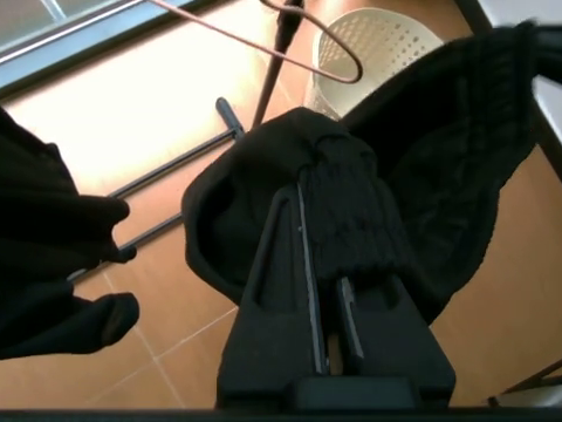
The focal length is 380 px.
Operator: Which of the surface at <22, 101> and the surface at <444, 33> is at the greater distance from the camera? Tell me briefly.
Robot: The surface at <444, 33> is more distant.
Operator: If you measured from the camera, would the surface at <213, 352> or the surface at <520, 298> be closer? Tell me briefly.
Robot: The surface at <213, 352> sits closer.
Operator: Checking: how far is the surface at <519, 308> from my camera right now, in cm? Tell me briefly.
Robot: Somewhere near 145 centimeters.
